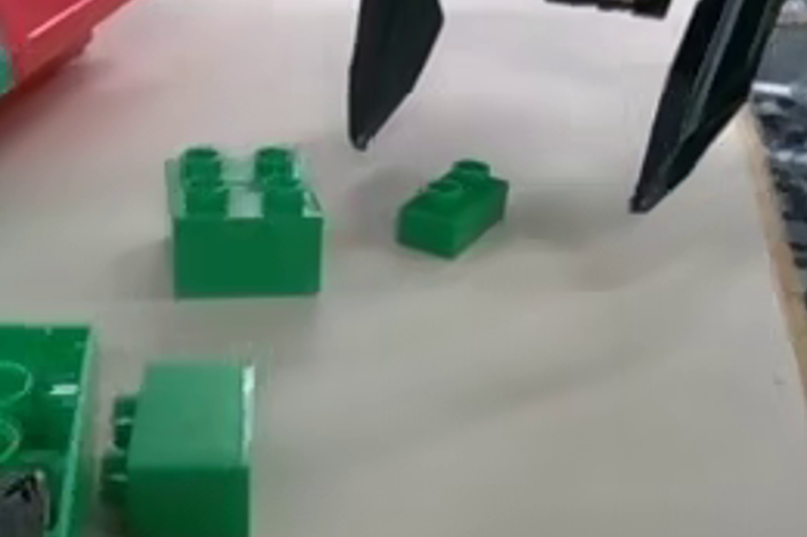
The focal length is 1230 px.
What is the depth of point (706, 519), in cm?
21.0
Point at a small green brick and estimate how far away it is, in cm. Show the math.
Position in the image: (175, 470)
Opposite edges: (110, 450), (250, 454)
Span in pixels = √((250 − 110)² + (454 − 450)²) = 140 px
True span ≈ 2.3 cm
Depth = focal length × true span ÷ span in pixels = 1230 × 2.3 ÷ 140 = 20.2 cm
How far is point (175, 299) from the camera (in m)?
0.262
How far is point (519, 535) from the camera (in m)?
0.203
